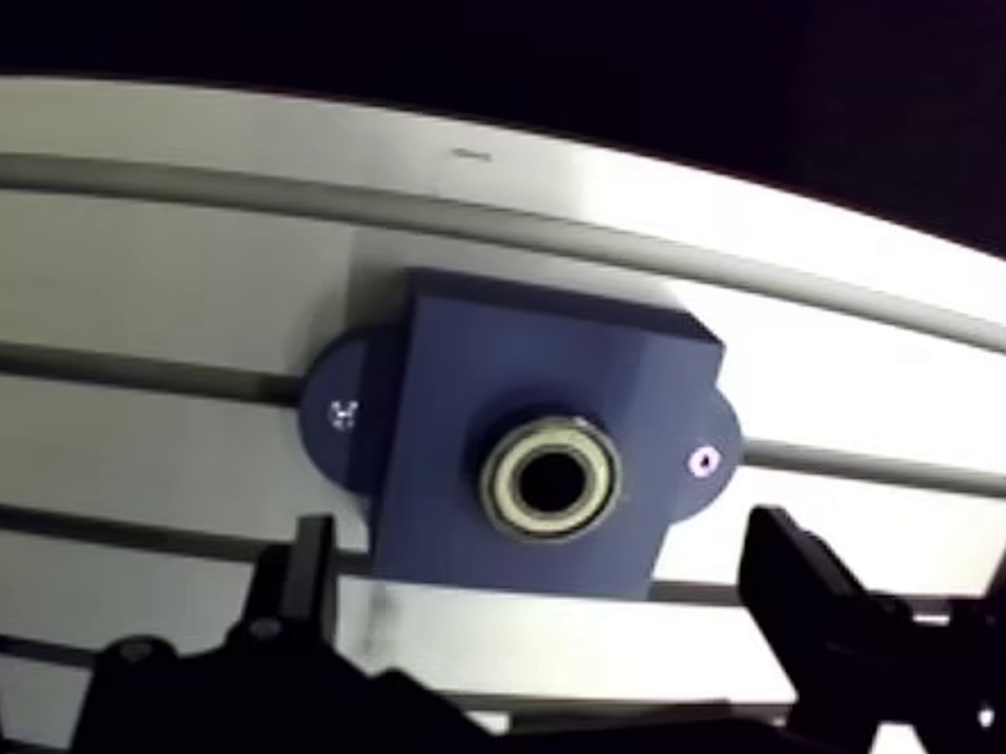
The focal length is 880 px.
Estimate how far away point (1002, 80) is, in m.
0.19
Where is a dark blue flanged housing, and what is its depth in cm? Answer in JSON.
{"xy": [432, 409], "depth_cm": 19.8}
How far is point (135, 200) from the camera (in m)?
0.20
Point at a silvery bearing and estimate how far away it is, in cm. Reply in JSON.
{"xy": [552, 480], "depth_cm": 20.4}
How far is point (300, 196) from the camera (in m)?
0.21
